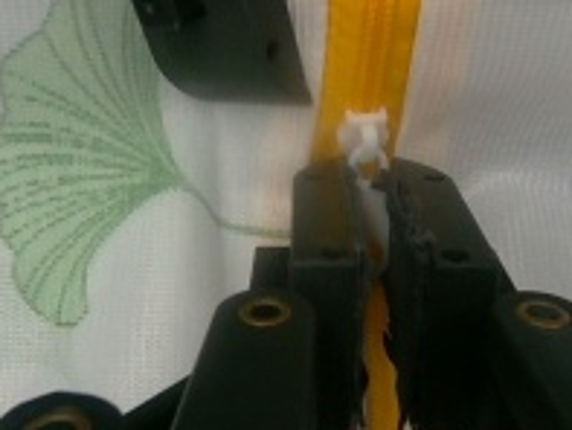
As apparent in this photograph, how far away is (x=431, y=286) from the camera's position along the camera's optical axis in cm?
7.1

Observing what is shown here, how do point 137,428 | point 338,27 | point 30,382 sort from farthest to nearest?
point 30,382
point 338,27
point 137,428

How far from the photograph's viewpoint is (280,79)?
0.09m

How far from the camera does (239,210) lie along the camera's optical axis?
9.9cm

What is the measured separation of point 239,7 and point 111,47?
4.2 cm

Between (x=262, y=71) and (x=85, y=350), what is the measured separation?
0.06 metres

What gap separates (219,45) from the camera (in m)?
0.09

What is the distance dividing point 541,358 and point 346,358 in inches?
0.90

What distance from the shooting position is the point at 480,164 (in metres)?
0.10

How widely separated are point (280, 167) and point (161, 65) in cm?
2.4

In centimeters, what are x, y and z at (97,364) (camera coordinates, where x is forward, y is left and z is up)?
(11.2, 3.3, -2.6)

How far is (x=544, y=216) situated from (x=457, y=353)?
39 mm

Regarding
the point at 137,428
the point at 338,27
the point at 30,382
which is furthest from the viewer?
the point at 30,382

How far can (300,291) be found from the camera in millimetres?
73

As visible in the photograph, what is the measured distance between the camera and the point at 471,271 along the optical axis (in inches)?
2.75

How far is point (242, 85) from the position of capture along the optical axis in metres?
0.09

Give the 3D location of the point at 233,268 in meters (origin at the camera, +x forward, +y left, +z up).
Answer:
(0.099, 0.008, -0.008)

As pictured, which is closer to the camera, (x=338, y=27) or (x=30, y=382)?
(x=338, y=27)

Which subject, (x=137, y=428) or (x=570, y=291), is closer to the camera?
(x=137, y=428)

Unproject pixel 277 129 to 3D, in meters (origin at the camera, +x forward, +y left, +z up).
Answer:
(0.091, 0.001, 0.012)

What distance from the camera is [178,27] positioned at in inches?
3.53

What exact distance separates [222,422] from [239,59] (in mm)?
52
